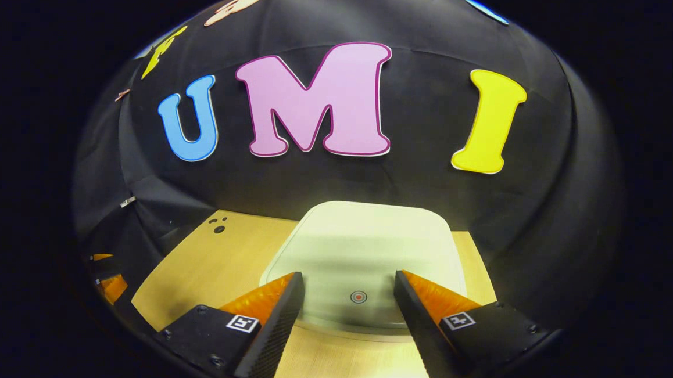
As seen in the photo, which lies farther from the camera: the lid at (364, 246) or the wooden desktop at (218, 258)? Answer: wooden desktop
How much larger is the depth of point (264, 110) than that of point (351, 89) (millimeters)? Number only. Answer: 59
Looking at this photo, is point (217, 103) or point (280, 192) farther from where the picture was taken? Answer: point (280, 192)
Estimate the real-world distance between the wooden desktop at (218, 258) and the lid at (364, 246). Measure in millimeters. Number only. Answer: 595
Can you tell how far point (295, 303) is from the camera (millimeters)? Number only. Answer: 108
Report the depth value at point (375, 207). Measure in millimeters. Number only. Answer: 272
i need the depth for point (199, 123)
Measure in millimeters. Number only. Answer: 402
